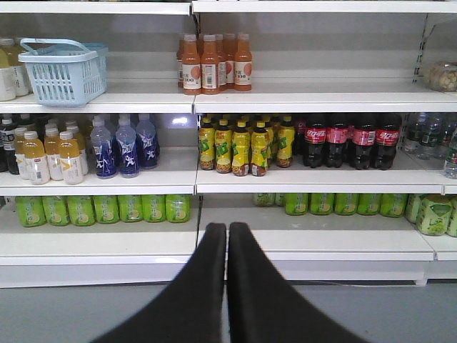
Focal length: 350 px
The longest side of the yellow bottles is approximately 0.7ft.
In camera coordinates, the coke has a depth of 4.3ft.
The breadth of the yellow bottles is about 0.2ft.
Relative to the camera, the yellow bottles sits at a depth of 4.2ft.
